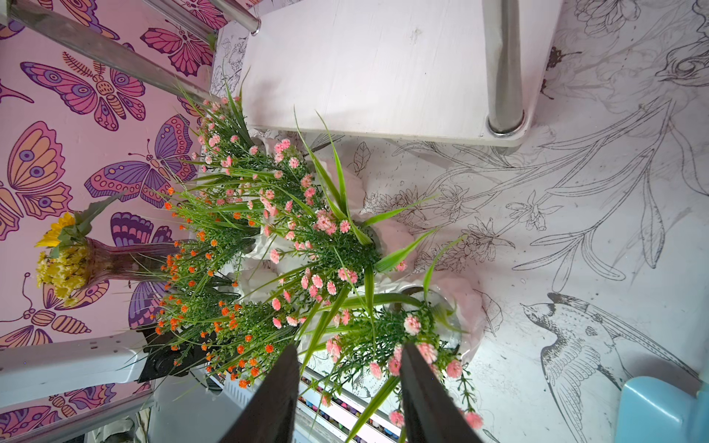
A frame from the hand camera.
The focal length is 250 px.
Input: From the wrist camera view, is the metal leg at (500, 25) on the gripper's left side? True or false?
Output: False.
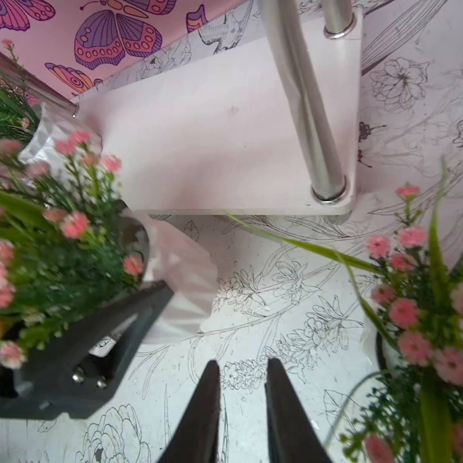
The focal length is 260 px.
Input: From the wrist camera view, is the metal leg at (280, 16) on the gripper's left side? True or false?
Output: False.
